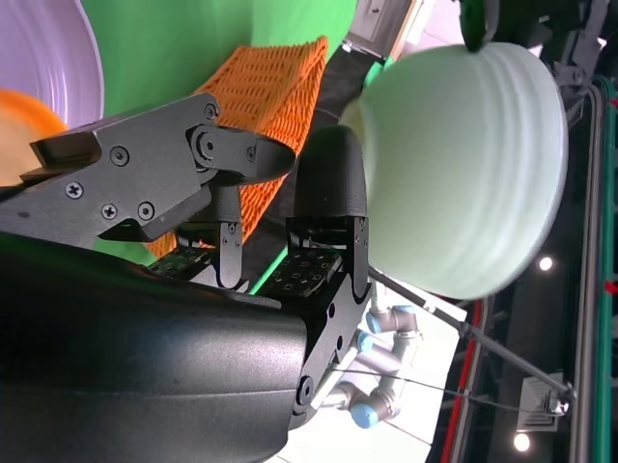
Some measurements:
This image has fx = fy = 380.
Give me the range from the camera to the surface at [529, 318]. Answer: 3.338 m
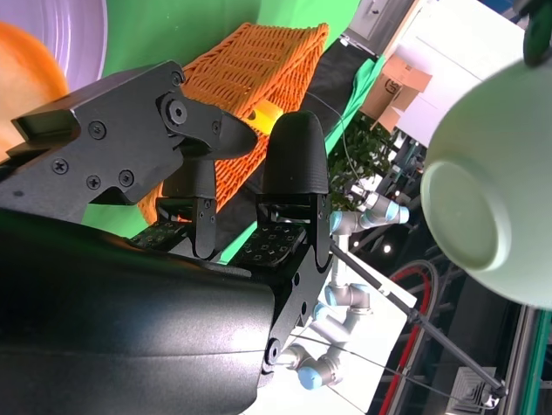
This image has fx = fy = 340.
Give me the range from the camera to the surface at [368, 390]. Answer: 1.862 m
